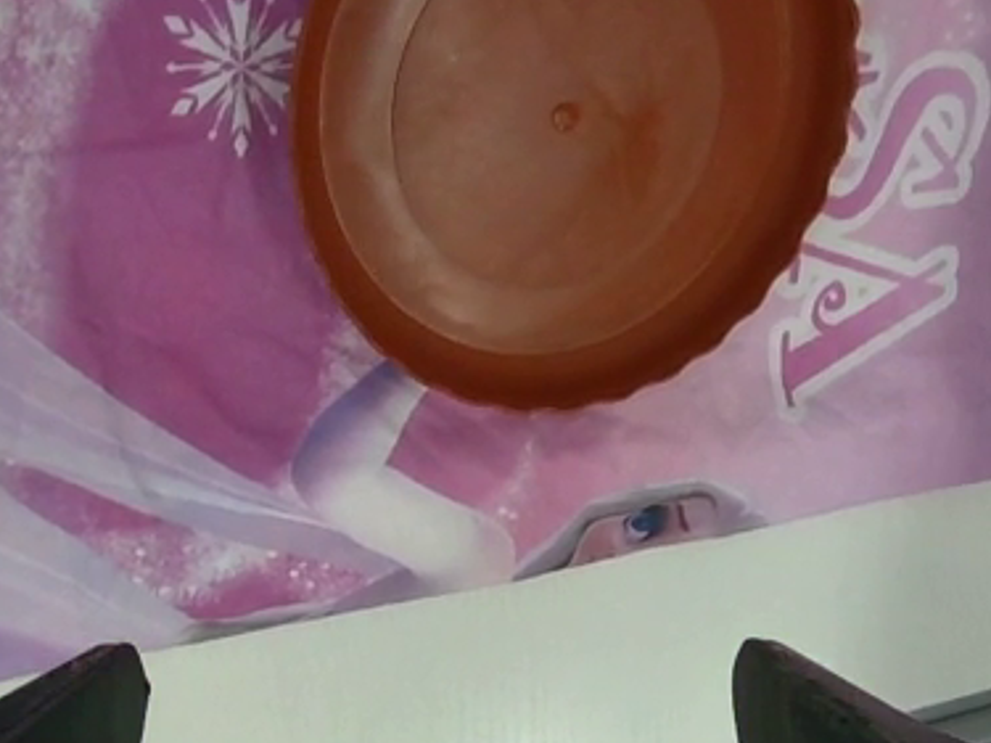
The lateral shift required before the jaws line up with the plate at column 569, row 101 is 3.9 cm right.
The fingertips would draw level with the plate after a forward move of 21.1 cm.
